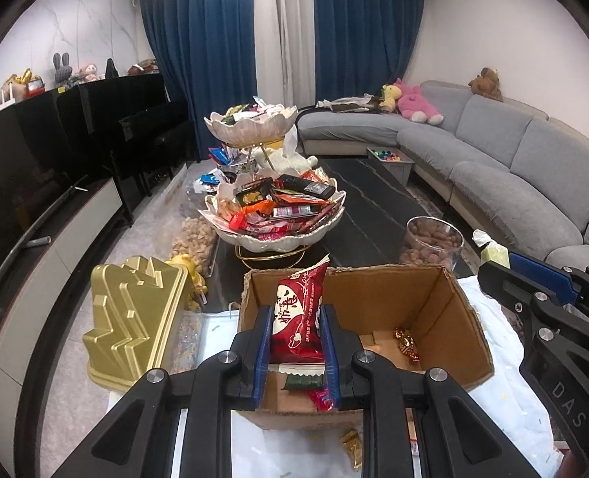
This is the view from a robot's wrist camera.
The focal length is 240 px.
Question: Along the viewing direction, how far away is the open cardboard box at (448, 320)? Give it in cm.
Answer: Depth: 23.3 centimeters.

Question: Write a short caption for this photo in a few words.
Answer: Gripper holding a red snack packet

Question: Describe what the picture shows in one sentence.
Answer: A black gripper with blue-lined fingers holds a red packet over an open cardboard box in a living room with a tiered tray of snacks, a grey sofa and blue curtains.

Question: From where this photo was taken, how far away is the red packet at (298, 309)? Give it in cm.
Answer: The depth is 10.9 centimeters.

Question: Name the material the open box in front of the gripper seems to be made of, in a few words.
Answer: Brown cardboard

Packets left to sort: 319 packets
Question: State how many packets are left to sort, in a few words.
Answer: 319 packets

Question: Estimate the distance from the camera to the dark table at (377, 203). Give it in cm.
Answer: 66.7 centimeters, roughly.

